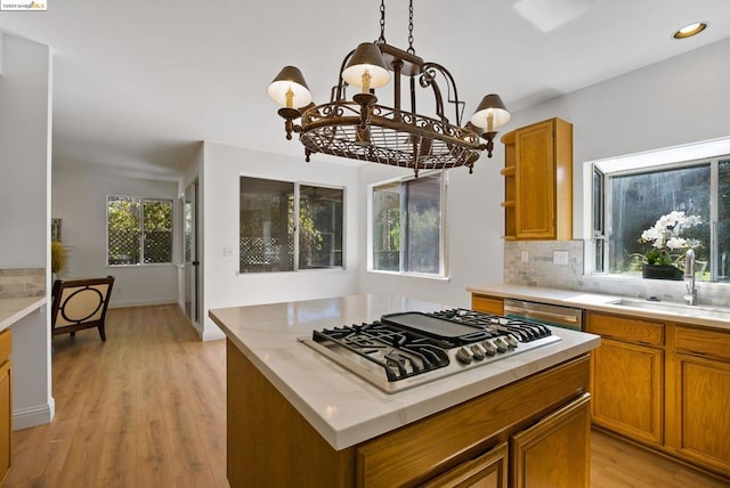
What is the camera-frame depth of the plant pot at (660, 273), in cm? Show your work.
Edges: (641, 271), (683, 273)
Real size parallel to the image plane ≈ 30.0 cm
Size in the image = sqrt((683 - 641)^2 + (273 - 271)^2) = 42 px
Focal length ≈ 340 px
Distance from the camera = focal length * real size / size in the image = 340 * 30.0 / 42 = 242.9 cm
